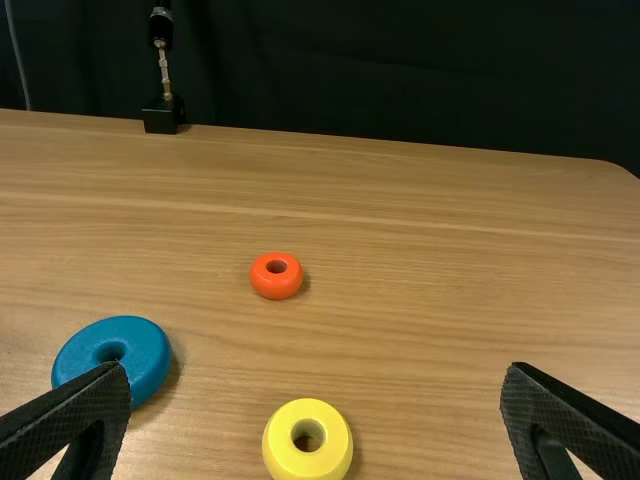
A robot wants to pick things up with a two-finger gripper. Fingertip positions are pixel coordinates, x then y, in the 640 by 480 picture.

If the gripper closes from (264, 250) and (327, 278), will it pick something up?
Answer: No

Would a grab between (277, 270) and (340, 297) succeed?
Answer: No

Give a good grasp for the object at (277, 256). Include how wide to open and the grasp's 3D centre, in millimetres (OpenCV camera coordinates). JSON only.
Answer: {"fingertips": [[237, 281], [314, 283]], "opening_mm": 64, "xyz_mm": [-31, 34, 324]}

